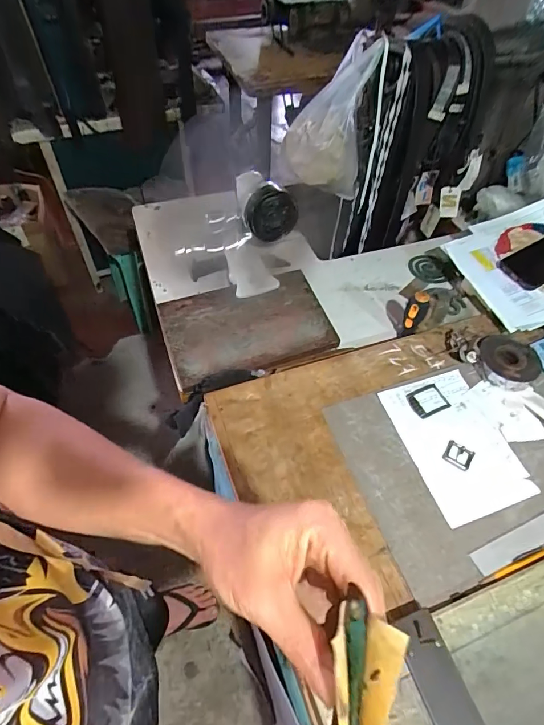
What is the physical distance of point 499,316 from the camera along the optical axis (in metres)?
0.753

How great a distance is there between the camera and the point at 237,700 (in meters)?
1.099

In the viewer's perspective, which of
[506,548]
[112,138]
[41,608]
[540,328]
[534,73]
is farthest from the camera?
[112,138]

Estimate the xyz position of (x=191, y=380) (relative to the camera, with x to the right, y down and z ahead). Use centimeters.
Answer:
(-12.8, 2.8, 67.9)

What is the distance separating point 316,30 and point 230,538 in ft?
6.071

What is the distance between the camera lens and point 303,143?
88.1 centimetres

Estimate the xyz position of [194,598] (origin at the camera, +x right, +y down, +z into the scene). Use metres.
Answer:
(-0.213, 0.650, 1.181)

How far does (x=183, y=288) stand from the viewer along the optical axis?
33.27 inches

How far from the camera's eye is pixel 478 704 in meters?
0.438

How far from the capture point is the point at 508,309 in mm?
759

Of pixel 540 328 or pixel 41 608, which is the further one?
pixel 540 328

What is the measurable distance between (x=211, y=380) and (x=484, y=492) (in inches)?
16.67

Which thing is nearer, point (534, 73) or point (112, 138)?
point (534, 73)

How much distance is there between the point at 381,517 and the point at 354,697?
0.376 m

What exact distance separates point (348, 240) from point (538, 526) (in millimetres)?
864

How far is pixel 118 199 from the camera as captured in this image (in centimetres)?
142.8

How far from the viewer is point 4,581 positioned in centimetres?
32.1

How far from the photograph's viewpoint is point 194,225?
0.858 meters

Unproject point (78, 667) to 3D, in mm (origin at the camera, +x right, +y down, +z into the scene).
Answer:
(-132, 208, 293)

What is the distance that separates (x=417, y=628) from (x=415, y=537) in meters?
0.108

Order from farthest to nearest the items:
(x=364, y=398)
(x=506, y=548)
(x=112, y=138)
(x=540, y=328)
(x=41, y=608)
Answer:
(x=112, y=138) → (x=540, y=328) → (x=364, y=398) → (x=506, y=548) → (x=41, y=608)

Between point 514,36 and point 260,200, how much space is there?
0.678m

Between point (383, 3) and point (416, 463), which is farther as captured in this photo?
point (383, 3)
